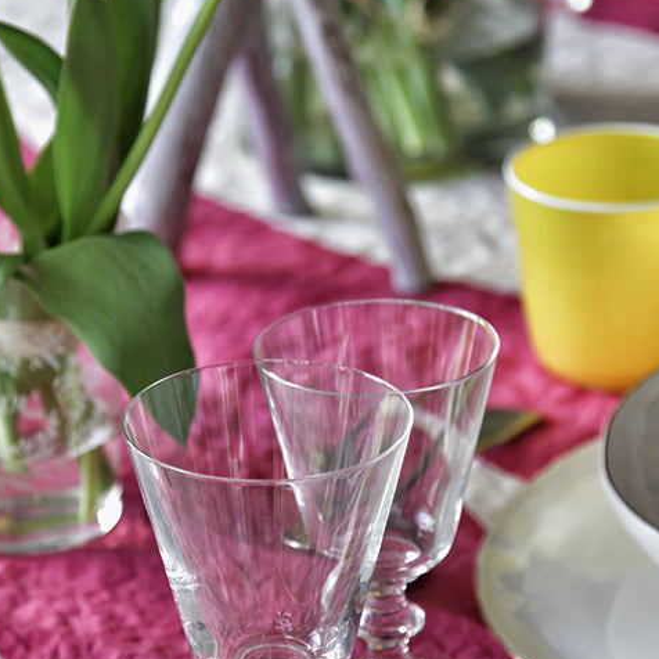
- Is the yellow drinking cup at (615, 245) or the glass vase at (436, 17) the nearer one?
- It looks like the yellow drinking cup is nearer.
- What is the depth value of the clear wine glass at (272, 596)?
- Somewhere near 70.5 centimeters.
